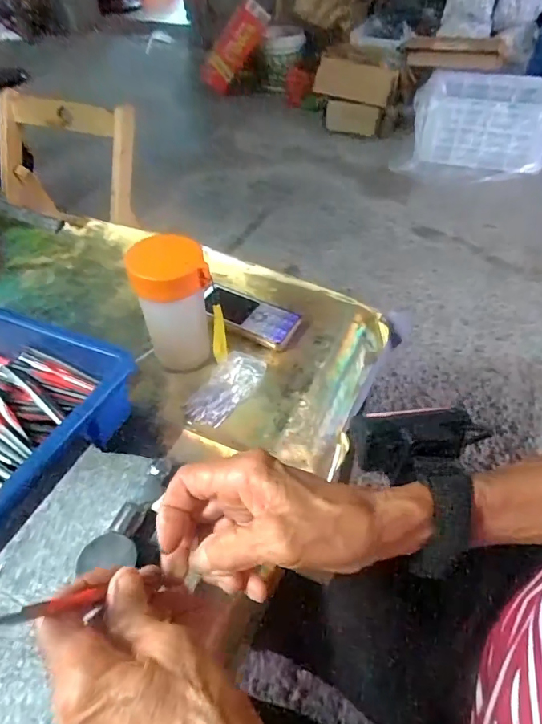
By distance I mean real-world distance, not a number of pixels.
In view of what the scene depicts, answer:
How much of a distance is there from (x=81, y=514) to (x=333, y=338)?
0.316 m

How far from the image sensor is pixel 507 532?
0.274 meters

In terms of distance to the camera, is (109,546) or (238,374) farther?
(238,374)

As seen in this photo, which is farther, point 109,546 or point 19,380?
point 19,380

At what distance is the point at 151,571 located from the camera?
0.862 feet

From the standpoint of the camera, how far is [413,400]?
46.39 inches

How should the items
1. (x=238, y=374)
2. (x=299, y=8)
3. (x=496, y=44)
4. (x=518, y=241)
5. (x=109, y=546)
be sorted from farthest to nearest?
(x=299, y=8), (x=496, y=44), (x=518, y=241), (x=238, y=374), (x=109, y=546)

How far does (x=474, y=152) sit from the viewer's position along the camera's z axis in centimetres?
180.9

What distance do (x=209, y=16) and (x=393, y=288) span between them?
67.64 inches

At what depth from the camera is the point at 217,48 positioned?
2.261 meters

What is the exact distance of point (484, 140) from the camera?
1808 mm

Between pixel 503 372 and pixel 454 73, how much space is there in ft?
4.227

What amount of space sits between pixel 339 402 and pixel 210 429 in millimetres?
141

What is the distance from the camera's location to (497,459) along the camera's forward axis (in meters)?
1.057

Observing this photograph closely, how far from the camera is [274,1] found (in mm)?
2058

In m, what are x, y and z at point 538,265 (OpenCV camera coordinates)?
(0.798, -0.288, 1.435)

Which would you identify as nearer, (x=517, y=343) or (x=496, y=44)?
(x=517, y=343)

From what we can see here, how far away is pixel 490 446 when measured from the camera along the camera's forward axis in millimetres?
1066

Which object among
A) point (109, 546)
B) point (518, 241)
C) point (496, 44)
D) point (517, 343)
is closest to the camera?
point (109, 546)

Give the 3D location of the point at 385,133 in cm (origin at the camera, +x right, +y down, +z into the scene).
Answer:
(56.0, -111.8, 235.5)

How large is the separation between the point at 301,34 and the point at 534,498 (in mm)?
2576

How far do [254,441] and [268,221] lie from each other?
1505mm

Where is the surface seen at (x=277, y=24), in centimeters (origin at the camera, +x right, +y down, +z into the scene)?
(2.7, -153.5, 218.8)
